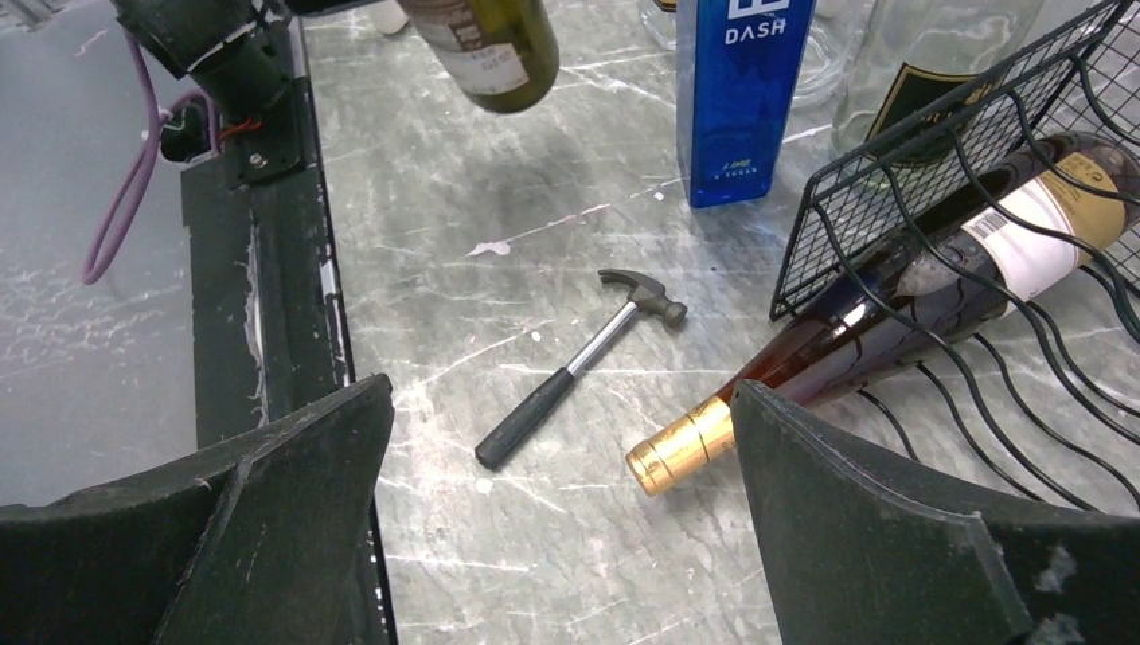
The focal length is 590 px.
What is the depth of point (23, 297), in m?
0.496
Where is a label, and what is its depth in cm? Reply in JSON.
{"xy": [1034, 258], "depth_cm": 30.6}
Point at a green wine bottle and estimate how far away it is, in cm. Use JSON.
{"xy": [488, 36], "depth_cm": 32.0}
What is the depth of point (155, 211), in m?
0.513
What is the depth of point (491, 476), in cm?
37.7
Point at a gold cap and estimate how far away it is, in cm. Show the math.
Location: (694, 440)
Edges: (671, 425), (698, 468)
Apparent span = √((698 − 671)² + (468 − 425)²) = 51 px
Actual span ≈ 2.7 cm
Distance from the camera = focal length × actual span / apparent span = 590 × 2.7 / 51 = 31.2 cm
